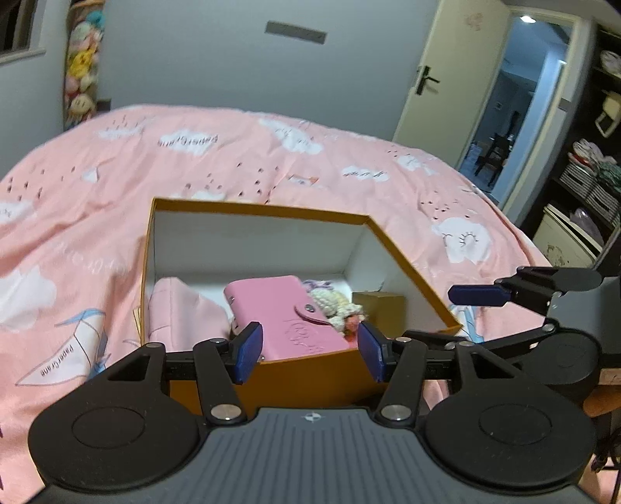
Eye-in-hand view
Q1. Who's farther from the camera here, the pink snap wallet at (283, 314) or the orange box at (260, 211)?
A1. orange box

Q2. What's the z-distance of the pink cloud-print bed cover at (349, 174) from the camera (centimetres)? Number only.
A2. 81.8

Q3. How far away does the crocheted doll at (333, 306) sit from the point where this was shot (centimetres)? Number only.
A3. 28.1

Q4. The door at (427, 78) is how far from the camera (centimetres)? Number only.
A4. 179.5

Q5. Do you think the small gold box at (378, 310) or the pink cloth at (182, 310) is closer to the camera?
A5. pink cloth

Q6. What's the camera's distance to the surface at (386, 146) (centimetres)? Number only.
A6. 124.7

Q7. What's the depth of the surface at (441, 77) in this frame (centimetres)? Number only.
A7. 181.2

